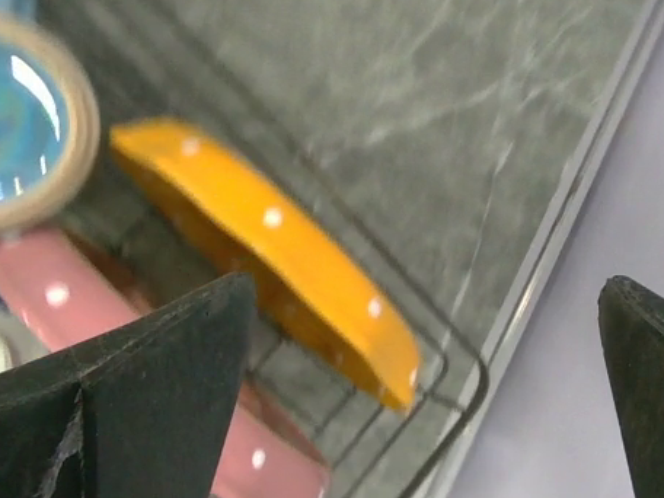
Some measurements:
**the camera and the spot at pixel column 446, row 331 more than 0.3 m apart?
Options: No | Yes**
Yes

**the camera and the spot at pixel column 124, row 257 more than 0.19 m apart?
Options: No | Yes**
Yes

**the camera and the spot at pixel column 270, row 487 more than 0.2 m apart?
Options: Yes | No**
Yes

**the camera and the spot at pixel column 476, row 171 more than 0.2 m apart?
Options: No | Yes**
Yes

**the camera and the spot at pixel column 357, row 479 more than 0.61 m apart?
Options: No | Yes**
No

